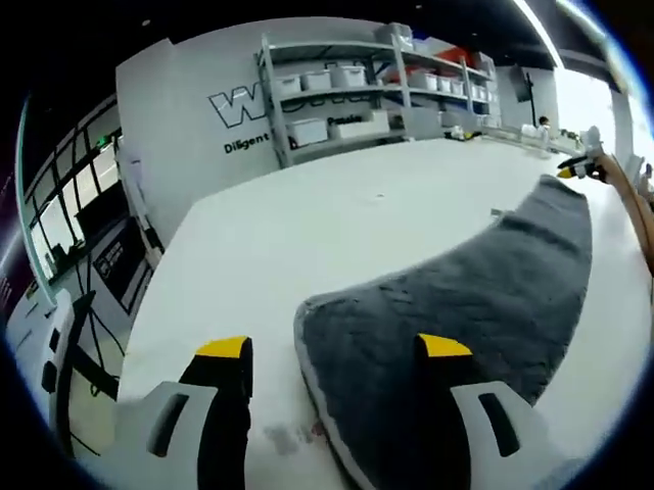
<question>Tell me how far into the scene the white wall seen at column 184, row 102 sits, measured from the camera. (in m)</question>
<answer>Approx. 1.559m.</answer>
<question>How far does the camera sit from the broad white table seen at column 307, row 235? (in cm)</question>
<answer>Approx. 33.4cm.</answer>
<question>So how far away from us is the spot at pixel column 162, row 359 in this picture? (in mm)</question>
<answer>Approx. 158mm.</answer>
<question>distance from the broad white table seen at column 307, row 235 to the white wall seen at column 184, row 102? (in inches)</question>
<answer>Approx. 98.6in.</answer>
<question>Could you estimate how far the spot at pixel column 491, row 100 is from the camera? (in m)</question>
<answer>Approx. 2.682m.</answer>
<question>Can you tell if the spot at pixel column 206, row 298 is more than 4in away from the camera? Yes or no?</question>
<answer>Yes.</answer>
